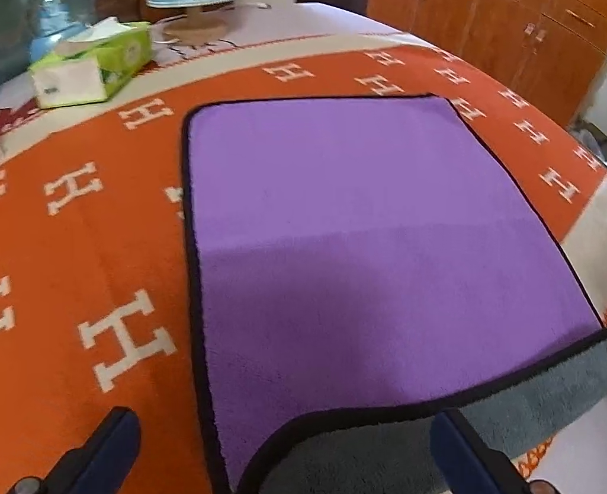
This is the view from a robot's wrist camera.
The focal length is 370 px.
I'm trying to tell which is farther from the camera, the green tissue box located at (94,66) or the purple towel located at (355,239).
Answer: The more distant is the green tissue box.
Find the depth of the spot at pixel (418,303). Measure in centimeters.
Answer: It's roughly 20.4 centimeters from the lens.
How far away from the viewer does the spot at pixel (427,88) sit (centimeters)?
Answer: It's 42.9 centimeters away.
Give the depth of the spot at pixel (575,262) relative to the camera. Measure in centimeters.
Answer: About 26.1 centimeters.
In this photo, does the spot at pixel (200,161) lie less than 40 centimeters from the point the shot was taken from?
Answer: yes
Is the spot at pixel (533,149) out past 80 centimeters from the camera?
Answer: no
